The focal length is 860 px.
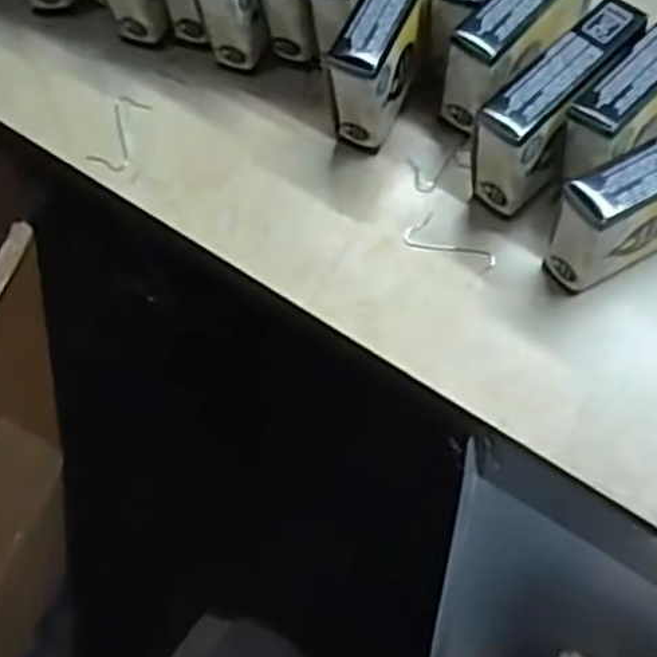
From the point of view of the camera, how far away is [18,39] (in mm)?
388

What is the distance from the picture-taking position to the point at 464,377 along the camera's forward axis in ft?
1.050

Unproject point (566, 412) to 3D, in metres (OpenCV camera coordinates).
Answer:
(0.086, 0.030, 0.312)

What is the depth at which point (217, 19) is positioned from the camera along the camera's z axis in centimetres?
34.3

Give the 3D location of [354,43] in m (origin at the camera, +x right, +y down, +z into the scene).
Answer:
(0.009, -0.103, 0.306)

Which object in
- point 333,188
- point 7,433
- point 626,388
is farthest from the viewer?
point 7,433

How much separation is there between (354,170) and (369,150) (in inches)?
0.42

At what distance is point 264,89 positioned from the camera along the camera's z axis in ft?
1.216

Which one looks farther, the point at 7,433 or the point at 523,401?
the point at 7,433

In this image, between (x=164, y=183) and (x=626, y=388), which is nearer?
(x=626, y=388)

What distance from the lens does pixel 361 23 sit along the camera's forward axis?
0.309 m

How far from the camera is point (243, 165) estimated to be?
35.7 cm

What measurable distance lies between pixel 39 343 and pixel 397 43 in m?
0.244

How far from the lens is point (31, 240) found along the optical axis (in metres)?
0.406

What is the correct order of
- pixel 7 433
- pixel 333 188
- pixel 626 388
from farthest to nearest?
pixel 7 433, pixel 333 188, pixel 626 388

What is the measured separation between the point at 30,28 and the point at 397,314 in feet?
0.710

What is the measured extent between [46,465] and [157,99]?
23.1cm

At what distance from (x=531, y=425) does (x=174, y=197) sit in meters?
0.168

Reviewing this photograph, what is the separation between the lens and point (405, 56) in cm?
33.0

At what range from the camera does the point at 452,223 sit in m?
0.344

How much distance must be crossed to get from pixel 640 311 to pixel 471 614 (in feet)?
0.446

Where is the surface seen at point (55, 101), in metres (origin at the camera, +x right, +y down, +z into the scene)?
(-0.119, -0.099, 0.374)
